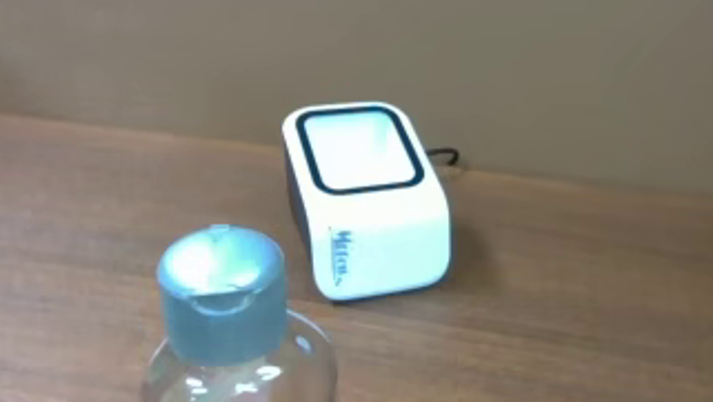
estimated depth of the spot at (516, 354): 0.40 metres
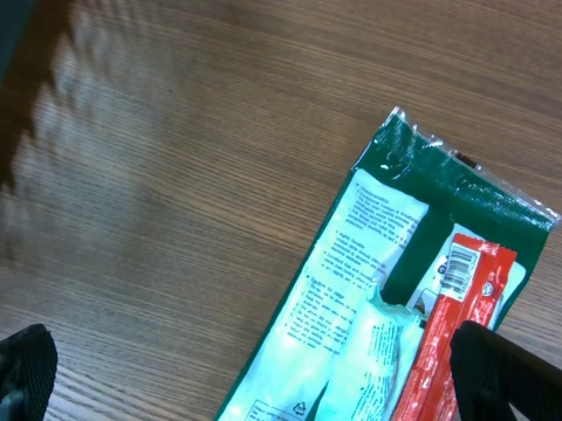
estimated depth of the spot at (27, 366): 0.08 metres
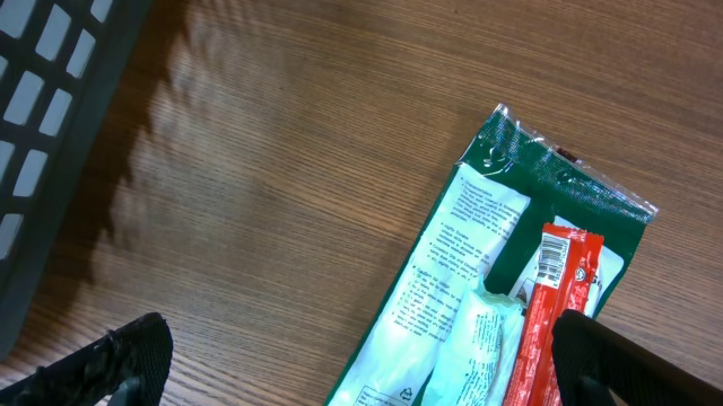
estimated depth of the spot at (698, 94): 0.27 metres
